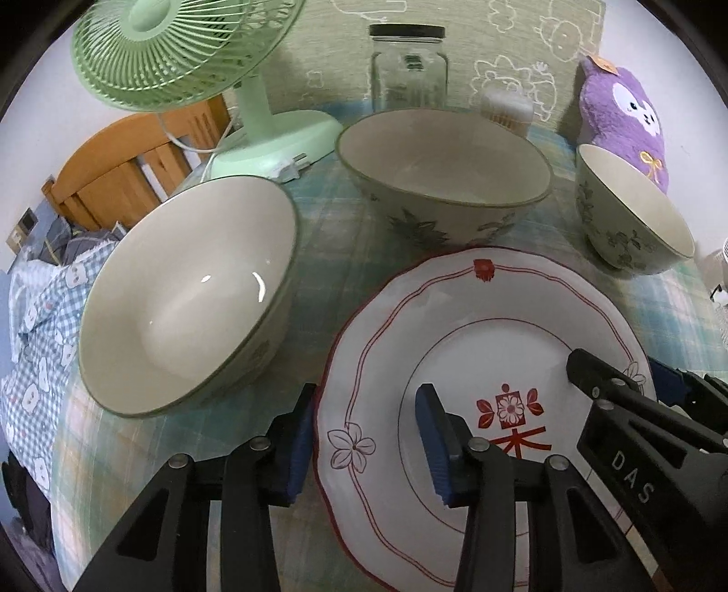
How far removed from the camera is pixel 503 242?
178 millimetres

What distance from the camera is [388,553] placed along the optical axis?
0.253 feet

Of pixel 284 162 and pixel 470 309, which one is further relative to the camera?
pixel 284 162

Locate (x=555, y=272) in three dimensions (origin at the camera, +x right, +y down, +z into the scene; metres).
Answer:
(0.103, -0.025, 0.126)

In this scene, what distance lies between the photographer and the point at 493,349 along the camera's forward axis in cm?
13.3

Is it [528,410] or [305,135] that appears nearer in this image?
[528,410]

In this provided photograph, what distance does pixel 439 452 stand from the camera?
7.8cm

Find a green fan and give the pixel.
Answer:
(182, 50)

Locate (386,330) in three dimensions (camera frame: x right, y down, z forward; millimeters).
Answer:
(9, 5, 123)

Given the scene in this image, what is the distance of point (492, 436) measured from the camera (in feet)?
0.376

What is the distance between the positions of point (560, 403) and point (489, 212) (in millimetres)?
103

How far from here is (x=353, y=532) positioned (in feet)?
0.256

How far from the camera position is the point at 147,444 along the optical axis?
0.122 metres

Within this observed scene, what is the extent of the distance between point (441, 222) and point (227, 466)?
122mm

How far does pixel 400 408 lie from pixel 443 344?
3.8cm

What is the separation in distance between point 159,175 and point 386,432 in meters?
0.652

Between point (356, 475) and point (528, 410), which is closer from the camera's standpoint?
point (356, 475)

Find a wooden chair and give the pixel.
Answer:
(118,169)

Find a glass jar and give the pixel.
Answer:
(410, 68)

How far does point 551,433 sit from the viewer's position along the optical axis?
0.363 feet
